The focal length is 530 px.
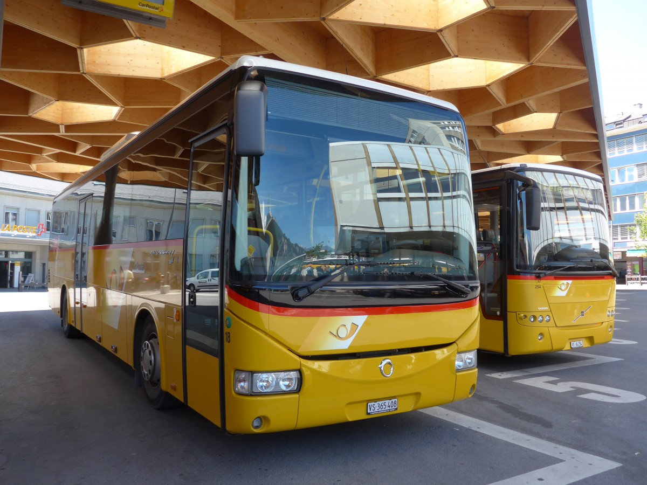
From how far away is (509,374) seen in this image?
7879 millimetres

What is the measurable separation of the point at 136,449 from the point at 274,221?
2.49 m

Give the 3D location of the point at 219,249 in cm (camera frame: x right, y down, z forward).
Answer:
(-81, 5, 414)

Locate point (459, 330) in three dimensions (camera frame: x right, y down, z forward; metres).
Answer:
(1.21, 0.78, 4.75)

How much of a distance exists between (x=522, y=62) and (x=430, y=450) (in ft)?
26.0

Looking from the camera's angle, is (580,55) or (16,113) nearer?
(580,55)

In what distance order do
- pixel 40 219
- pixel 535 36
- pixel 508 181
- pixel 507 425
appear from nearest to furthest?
1. pixel 507 425
2. pixel 508 181
3. pixel 535 36
4. pixel 40 219

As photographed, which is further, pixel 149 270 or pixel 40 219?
pixel 40 219

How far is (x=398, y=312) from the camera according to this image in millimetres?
4305

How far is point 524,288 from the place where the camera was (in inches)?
299

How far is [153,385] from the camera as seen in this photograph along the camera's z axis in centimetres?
578

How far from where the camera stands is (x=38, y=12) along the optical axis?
27.3 ft

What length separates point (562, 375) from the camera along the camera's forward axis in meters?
7.83

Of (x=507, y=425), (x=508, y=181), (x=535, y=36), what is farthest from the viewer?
(x=535, y=36)

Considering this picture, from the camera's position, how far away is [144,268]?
229 inches

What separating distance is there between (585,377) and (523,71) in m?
7.18

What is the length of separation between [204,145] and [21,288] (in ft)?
120

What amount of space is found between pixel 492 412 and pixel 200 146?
13.6 feet

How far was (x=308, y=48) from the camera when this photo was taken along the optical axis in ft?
32.6

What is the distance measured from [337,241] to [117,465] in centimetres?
257

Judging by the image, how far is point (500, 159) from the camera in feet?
65.4

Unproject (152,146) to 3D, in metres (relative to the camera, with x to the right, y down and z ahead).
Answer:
(-1.95, -1.09, 6.05)

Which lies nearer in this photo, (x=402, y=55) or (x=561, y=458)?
(x=561, y=458)
